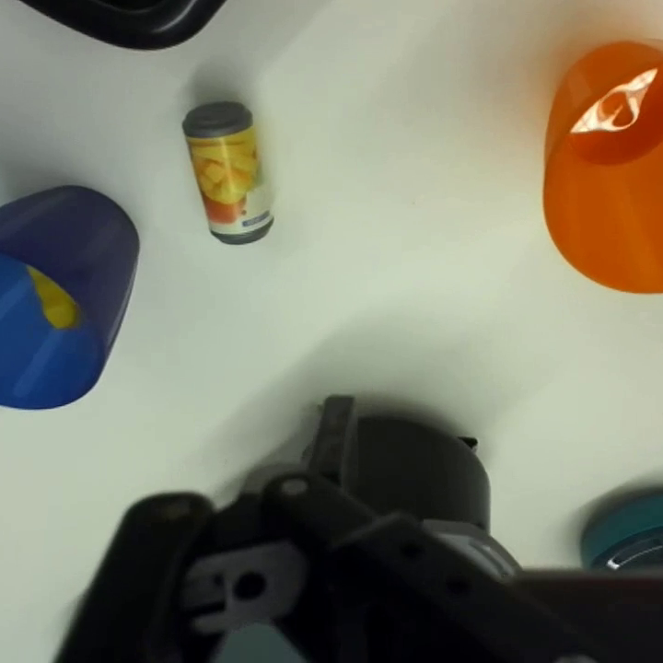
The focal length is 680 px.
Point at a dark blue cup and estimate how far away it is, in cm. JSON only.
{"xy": [27, 365], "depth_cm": 28.6}
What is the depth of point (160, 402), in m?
0.377
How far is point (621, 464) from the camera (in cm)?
39.6
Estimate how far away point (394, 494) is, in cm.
31.9
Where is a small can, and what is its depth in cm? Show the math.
Pixel: (219, 122)
Edges: (213, 103), (245, 243)
Size in pixels = √((245 - 213)² + (243 - 103)²) = 144 px
Actual size ≈ 5.6 cm
Depth = focal length · actual size / size in pixels = 680 · 5.6 / 144 = 26.4 cm
